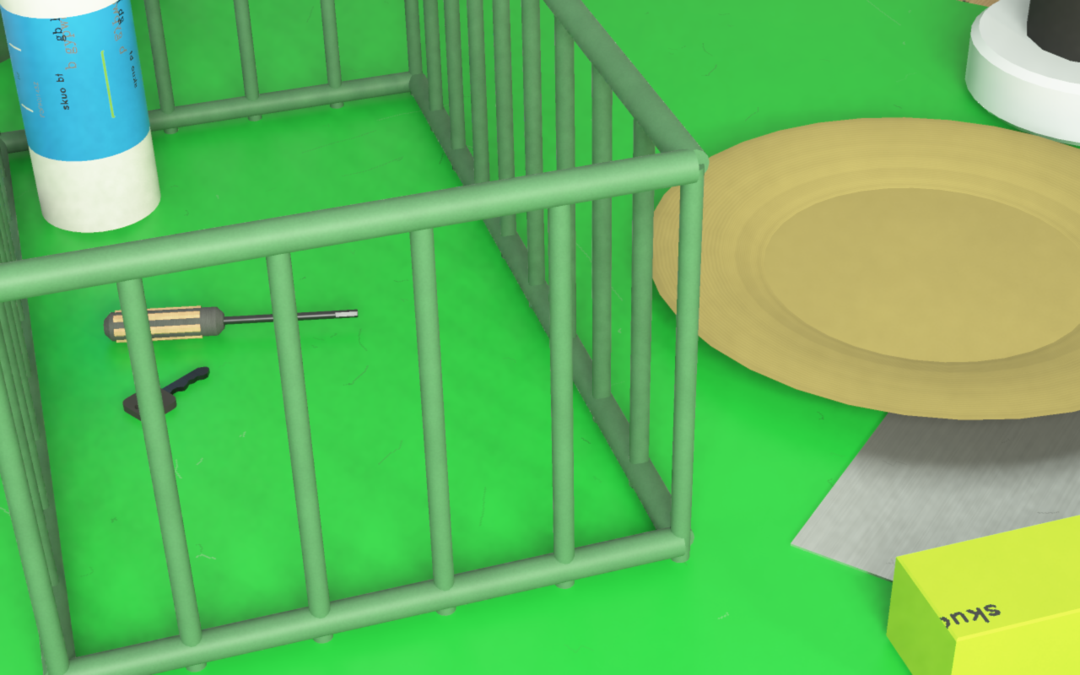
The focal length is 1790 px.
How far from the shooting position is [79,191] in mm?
880

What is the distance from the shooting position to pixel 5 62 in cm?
105.7

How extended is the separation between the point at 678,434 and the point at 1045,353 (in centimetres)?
21.6

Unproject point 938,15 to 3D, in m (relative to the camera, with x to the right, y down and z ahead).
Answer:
(0.241, -0.195, 1.087)

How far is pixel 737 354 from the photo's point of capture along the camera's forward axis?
2.519ft

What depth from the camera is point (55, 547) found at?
678mm

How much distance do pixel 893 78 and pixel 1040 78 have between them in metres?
0.102

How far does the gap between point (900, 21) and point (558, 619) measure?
55.7cm

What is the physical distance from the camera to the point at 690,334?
623mm

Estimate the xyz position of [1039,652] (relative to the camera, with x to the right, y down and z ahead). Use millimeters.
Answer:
(168, 106, 605)

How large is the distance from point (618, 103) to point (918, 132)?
0.168 metres

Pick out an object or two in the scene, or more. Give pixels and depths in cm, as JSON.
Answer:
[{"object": "plate", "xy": [893, 265], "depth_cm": 84.4}]

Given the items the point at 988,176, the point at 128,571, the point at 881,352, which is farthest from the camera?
the point at 988,176

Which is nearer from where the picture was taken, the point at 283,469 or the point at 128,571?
the point at 128,571

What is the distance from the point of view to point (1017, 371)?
763mm

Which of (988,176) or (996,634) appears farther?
(988,176)

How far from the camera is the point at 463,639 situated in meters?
0.650

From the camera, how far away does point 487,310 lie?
828 millimetres
